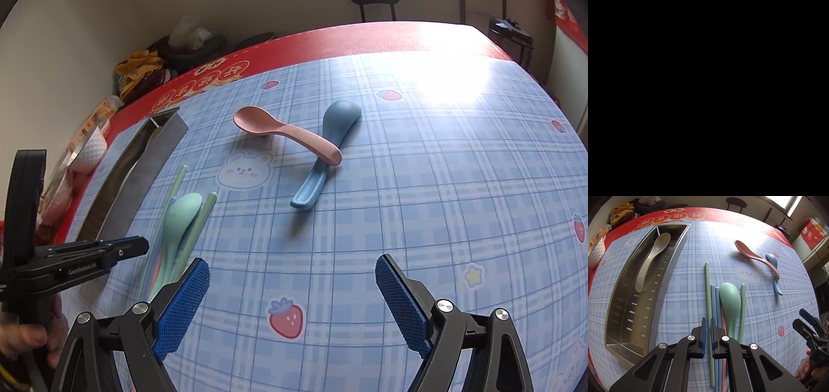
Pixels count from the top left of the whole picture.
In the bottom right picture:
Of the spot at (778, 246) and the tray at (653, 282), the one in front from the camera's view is the tray at (653, 282).
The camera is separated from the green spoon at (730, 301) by 5.4 inches.
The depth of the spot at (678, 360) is 1.9 inches.
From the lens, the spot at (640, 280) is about 5.2 inches away.
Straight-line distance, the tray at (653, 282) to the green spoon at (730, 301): 5.4 inches.
